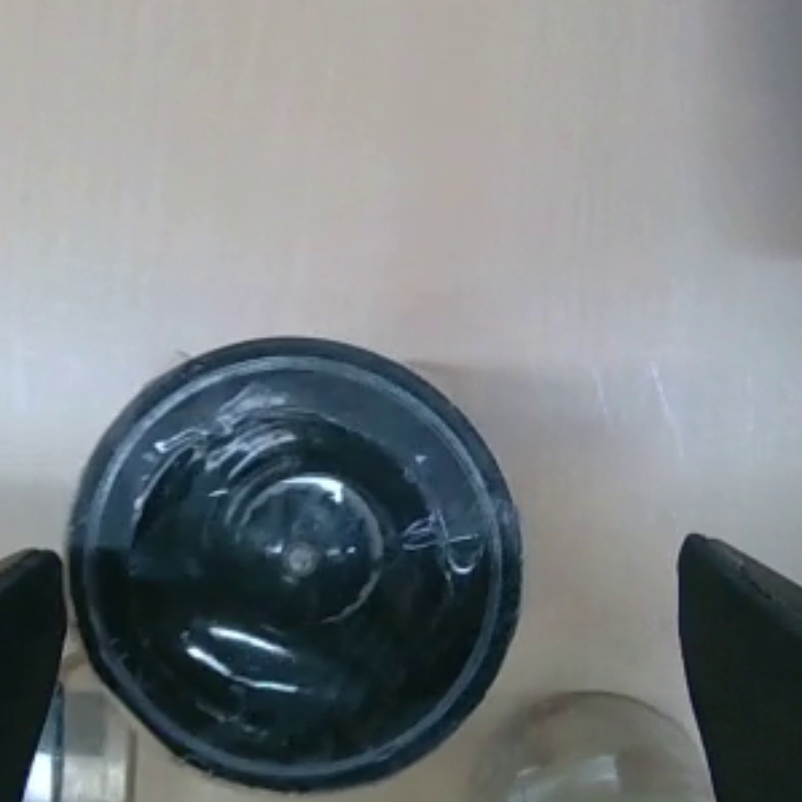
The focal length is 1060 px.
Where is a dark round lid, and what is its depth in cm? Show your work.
Position in the image: (296, 529)
Endpoints: (134, 401), (457, 724)
Apparent size = sqrt((457 - 134)**2 + (724 - 401)**2) = 457 px
Actual size ~ 6.1 cm
Distance = focal length * actual size / apparent size = 1060 * 6.1 / 457 = 14.1 cm
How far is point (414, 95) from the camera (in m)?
0.269
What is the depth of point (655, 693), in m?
0.270
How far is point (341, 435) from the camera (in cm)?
14.0
